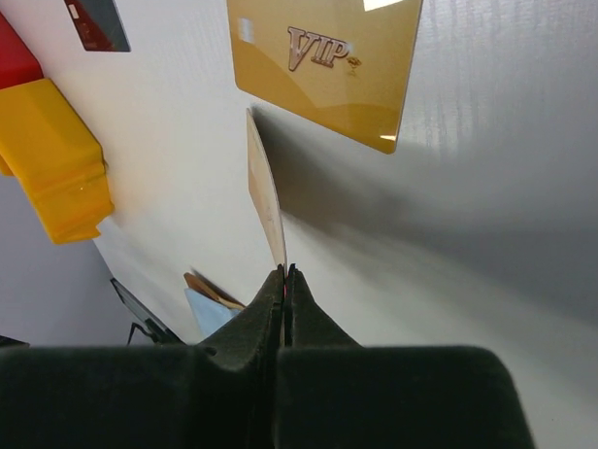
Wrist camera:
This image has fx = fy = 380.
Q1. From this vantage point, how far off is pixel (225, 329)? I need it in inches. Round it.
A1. Close to 3 inches.

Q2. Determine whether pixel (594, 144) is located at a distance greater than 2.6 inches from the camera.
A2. Yes

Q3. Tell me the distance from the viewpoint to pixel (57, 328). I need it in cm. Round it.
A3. Somewhere near 83 centimetres.

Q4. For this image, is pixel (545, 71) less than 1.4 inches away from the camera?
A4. No

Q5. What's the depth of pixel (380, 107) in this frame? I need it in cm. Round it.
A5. The camera is 12 centimetres from pixel (380, 107).

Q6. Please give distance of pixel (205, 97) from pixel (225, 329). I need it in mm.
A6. I'd say 146 millimetres.

